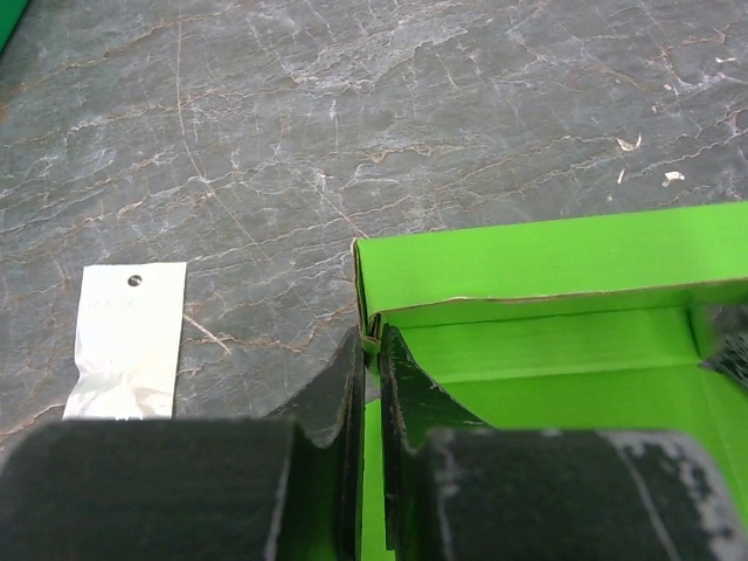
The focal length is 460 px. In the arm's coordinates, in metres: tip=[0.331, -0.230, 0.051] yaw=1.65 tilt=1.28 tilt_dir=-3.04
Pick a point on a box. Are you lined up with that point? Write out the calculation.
Box: at (559, 324)
Where the gripper would land if lowered straight down: (374, 341)
Gap right in the picture ≈ 0.070 m
Gap up in the picture ≈ 0.014 m
Picture right, in the arm's axes = (cos(yaw), sin(yaw)) = (cos(1.65), sin(1.65)) = (-0.079, 0.997)
Picture up, in the arm's axes = (-sin(yaw), cos(yaw)) = (-0.997, -0.079)
Move = gap right * picture right + gap up * picture up = 0.070 * (-0.079, 0.997) + 0.014 * (-0.997, -0.079) = (-0.019, 0.069) m
Target = tip + move = (0.331, -0.230) + (-0.019, 0.069) = (0.312, -0.161) m
Length of the move = sqrt((-0.019)^2 + 0.069^2) = 0.072 m
Lined up (within 0.02 m)? 0.072 >= 0.02, so no
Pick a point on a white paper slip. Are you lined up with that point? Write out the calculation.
White paper slip: at (129, 330)
Where the gripper would land if lowered straight down: (374, 341)
Gap right in the picture ≈ -0.109 m
Gap up in the picture ≈ 0.019 m
Picture right, in the arm's axes = (cos(yaw), sin(yaw)) = (cos(1.65), sin(1.65)) = (-0.079, 0.997)
Picture up, in the arm's axes = (-sin(yaw), cos(yaw)) = (-0.997, -0.079)
Move = gap right * picture right + gap up * picture up = -0.109 * (-0.079, 0.997) + 0.019 * (-0.997, -0.079) = (-0.010, -0.110) m
Target = tip + move = (0.331, -0.230) + (-0.010, -0.110) = (0.321, -0.340) m
Length of the move = sqrt((-0.010)^2 + (-0.110)^2) = 0.110 m
Lined up (within 0.02 m)? 0.110 >= 0.02, so no
